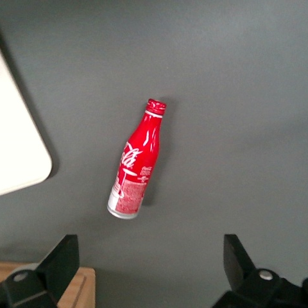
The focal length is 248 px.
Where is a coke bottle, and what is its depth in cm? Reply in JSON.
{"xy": [138, 161], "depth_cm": 35.3}
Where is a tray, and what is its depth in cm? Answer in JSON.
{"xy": [1, 148], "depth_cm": 39.0}
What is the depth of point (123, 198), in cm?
37.0
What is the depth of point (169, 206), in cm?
43.1
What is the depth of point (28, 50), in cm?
35.6
